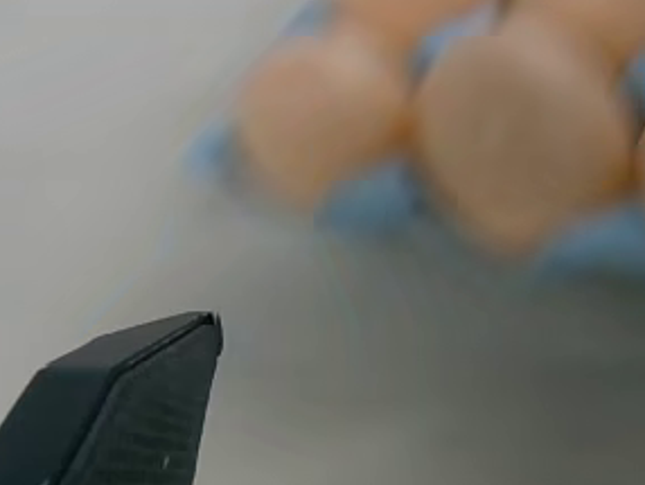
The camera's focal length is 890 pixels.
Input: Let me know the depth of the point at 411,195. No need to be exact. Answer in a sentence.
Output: The photo places the point at 411,195 at a depth of 17cm.
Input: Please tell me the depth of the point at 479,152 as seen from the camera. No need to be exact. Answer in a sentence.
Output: The point at 479,152 has a depth from the camera of 15cm.
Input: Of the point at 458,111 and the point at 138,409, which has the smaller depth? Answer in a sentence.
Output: Comparing the point at 458,111 with the point at 138,409, the nearer to the camera is the point at 138,409.
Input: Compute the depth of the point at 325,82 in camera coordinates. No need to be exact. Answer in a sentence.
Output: The range from the camera to the point at 325,82 is 17cm.
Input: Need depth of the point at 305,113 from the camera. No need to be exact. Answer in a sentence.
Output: The z-distance from the camera to the point at 305,113 is 17cm.
